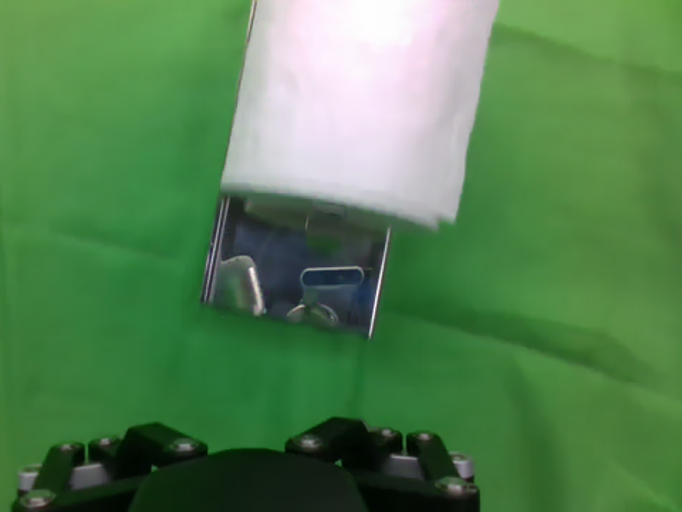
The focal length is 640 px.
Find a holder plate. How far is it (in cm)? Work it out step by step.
Pixel: (296, 278)
Opposite edges: (211, 248), (380, 280)
Apparent span = √((380 − 211)² + (280 − 248)²) = 172 px
Physical span ≈ 9.6 cm
Distance = focal length × physical span / apparent span = 640 × 9.6 / 172 = 35.7 cm
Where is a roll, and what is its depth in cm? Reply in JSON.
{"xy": [360, 100], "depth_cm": 25.7}
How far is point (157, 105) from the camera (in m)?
0.366
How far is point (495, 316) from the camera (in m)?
0.362
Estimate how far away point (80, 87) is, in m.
0.366
